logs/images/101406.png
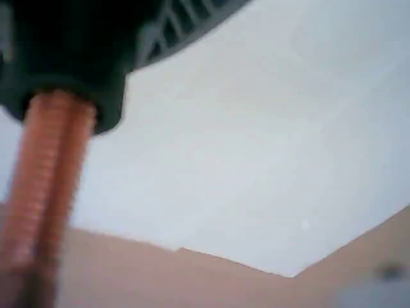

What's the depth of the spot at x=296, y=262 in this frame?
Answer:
22.0 cm
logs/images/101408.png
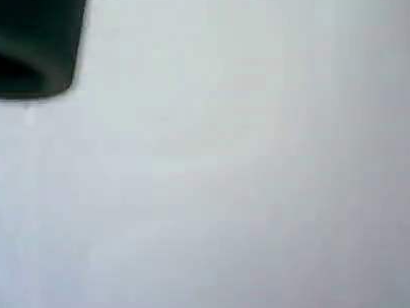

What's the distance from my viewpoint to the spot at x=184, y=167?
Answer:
28.6 cm
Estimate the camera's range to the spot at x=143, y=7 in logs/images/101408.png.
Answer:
28.0 cm
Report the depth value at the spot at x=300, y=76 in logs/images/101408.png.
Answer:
27.9 cm
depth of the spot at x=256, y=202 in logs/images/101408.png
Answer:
28.6 cm
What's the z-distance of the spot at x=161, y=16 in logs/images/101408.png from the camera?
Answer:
28.0 cm
